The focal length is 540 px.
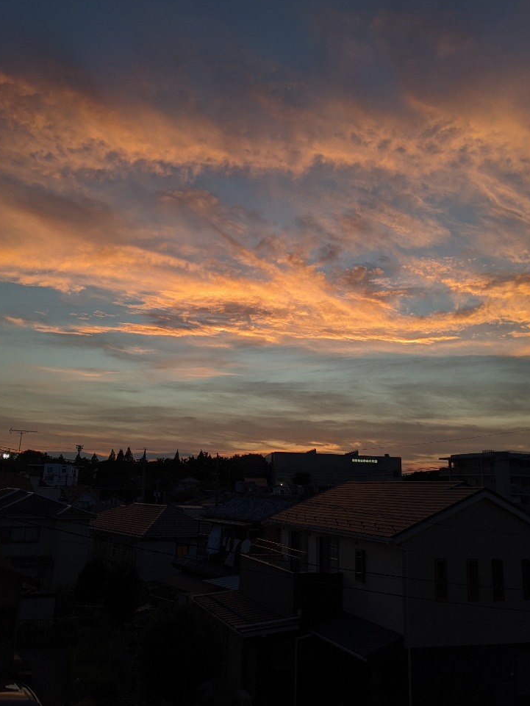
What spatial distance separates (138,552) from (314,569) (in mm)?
20589

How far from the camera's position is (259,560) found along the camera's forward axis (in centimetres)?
2518

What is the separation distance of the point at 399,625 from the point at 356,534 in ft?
11.6

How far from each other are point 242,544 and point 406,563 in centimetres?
1647

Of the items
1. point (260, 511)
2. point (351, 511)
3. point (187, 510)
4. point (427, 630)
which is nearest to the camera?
point (427, 630)

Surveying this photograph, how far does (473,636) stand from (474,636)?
0.04 metres

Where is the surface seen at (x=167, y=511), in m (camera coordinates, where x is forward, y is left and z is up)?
(44.99, 8.08, -13.24)

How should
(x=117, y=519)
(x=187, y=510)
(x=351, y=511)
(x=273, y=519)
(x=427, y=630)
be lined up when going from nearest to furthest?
1. (x=427, y=630)
2. (x=351, y=511)
3. (x=273, y=519)
4. (x=117, y=519)
5. (x=187, y=510)

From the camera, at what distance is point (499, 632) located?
19706mm

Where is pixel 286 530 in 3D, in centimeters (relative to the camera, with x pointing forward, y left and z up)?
(2829, -111, -928)

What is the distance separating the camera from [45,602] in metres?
30.5

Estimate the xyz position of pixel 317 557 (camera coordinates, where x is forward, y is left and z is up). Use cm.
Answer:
(2461, -237, -931)

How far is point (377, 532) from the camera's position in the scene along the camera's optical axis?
65.4 feet

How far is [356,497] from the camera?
26881mm

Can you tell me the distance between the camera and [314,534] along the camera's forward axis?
993 inches

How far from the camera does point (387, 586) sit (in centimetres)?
1932

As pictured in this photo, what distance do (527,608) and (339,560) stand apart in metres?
7.20

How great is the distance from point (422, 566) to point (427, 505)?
253cm

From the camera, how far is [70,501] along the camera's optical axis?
261ft

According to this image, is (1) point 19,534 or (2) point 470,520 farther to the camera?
(1) point 19,534

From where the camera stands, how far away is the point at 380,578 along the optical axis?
781 inches

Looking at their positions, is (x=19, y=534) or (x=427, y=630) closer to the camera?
(x=427, y=630)
